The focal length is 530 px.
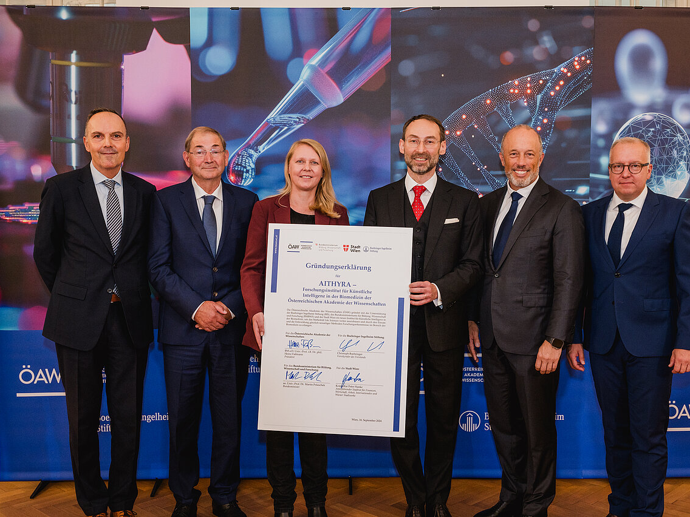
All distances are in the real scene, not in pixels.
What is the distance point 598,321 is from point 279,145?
218 centimetres

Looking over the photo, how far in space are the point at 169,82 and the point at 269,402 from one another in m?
2.14

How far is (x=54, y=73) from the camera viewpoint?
3441mm

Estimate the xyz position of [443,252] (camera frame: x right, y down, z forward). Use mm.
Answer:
(503, -30, 2719)

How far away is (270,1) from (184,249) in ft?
7.58

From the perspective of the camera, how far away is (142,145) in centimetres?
348

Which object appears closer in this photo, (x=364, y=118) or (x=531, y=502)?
(x=531, y=502)

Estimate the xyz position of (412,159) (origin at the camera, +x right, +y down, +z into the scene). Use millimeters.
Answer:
(358, -520, 2801)

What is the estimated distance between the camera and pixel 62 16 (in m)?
3.41

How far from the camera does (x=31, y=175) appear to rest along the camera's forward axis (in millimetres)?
3449

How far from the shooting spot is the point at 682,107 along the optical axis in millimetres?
3443

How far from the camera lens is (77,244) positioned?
282 cm

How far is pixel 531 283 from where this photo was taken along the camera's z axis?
105 inches

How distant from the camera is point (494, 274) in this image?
2733mm

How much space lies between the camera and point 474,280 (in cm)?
271

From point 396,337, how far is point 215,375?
40.9 inches

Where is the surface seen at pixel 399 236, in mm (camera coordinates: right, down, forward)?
(265, -105, 2585)

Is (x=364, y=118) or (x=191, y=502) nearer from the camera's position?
(x=191, y=502)

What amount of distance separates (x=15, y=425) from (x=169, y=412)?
1.38m

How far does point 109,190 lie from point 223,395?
1.26 metres
